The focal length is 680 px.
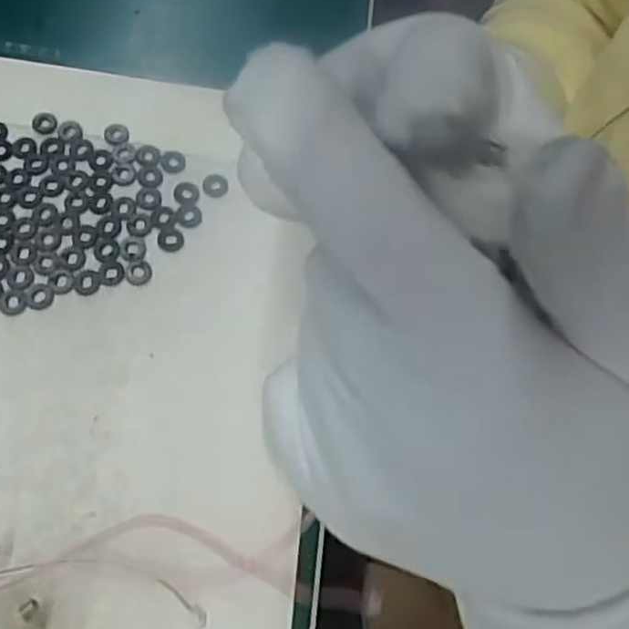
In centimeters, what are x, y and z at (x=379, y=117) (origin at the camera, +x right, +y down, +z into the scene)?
(1.3, -4.2, 14.1)

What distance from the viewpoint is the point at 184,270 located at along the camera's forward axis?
0.27 meters

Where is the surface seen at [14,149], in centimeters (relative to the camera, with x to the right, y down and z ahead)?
(-13.1, -7.1, 27.1)

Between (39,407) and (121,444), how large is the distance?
34mm

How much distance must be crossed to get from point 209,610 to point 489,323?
145 mm

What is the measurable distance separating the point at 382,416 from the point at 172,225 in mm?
145

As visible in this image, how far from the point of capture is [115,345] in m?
0.26

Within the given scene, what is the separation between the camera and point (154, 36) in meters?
0.31

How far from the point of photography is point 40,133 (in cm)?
27.5

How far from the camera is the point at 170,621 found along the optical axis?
0.23m

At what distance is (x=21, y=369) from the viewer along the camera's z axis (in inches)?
9.83

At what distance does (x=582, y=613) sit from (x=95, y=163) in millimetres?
222

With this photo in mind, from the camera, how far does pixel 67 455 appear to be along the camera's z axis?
243mm

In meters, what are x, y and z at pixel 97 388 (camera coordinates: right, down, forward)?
(-0.082, 0.026, 0.252)

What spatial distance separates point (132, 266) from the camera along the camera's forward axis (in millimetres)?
264

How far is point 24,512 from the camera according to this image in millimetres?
235
